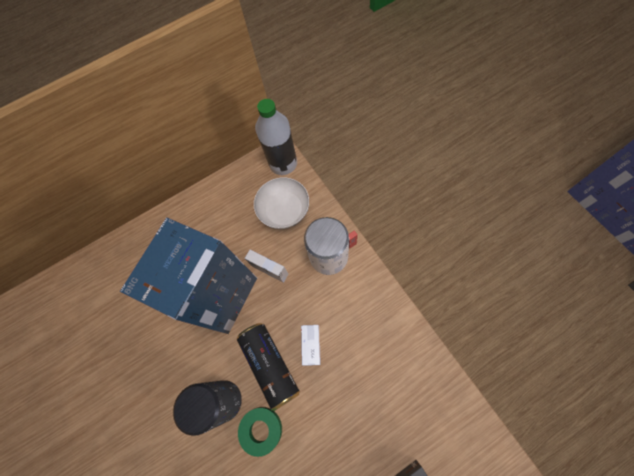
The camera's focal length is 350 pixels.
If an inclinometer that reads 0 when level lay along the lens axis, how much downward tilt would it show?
69°.

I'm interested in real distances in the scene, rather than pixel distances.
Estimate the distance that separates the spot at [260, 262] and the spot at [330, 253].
138 millimetres.

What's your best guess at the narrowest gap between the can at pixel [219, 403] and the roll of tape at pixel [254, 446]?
13 millimetres.

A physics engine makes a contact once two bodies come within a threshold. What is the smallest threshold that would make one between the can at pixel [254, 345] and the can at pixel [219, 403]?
37 millimetres.

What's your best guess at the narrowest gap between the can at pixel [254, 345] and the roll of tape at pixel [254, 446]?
5 millimetres.

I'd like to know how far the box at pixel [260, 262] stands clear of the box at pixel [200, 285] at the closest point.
14 millimetres.

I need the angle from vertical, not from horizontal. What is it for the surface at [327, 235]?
90°.

